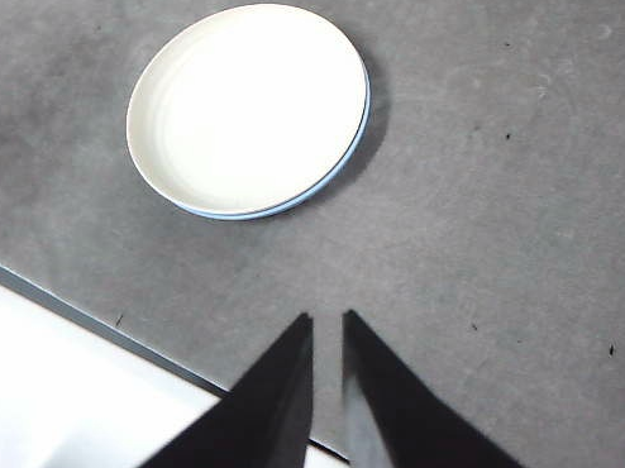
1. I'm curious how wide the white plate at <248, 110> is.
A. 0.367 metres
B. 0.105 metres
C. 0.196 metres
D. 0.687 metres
C
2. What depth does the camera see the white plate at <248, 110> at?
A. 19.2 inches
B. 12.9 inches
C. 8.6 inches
A
